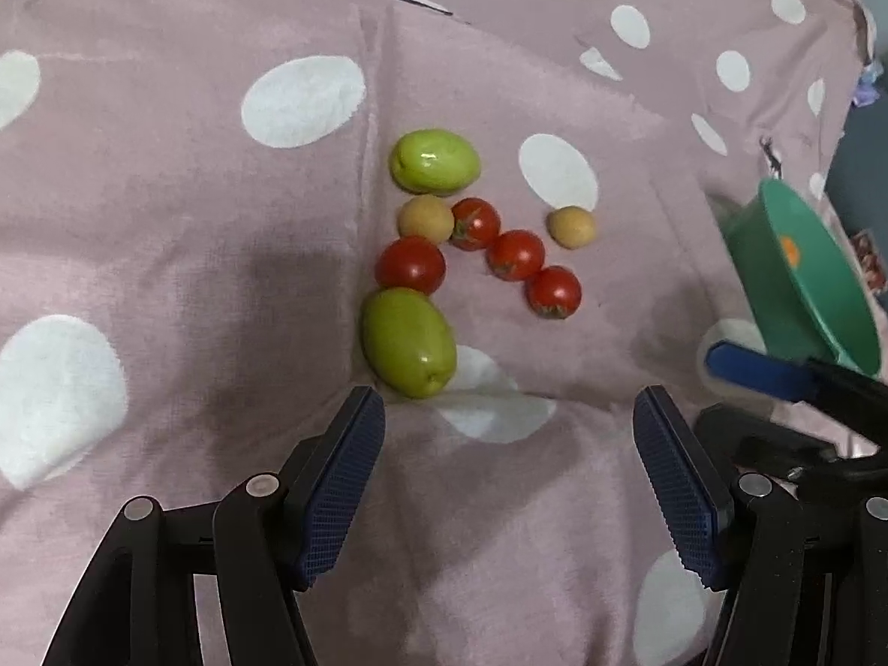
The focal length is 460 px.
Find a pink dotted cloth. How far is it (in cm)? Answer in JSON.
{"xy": [168, 99], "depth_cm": 17.8}
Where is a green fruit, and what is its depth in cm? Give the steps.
Location: (410, 347)
Edge pixels: (382, 290), (434, 394)
Apparent size = √((434 - 382)² + (394 - 290)²) = 116 px
Actual size ≈ 4.5 cm
Distance = focal length · actual size / apparent size = 460 · 4.5 / 116 = 17.8 cm
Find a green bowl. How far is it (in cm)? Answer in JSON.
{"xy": [806, 296], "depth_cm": 27.2}
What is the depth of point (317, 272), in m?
0.162
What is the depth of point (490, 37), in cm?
31.7
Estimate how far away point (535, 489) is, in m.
0.165
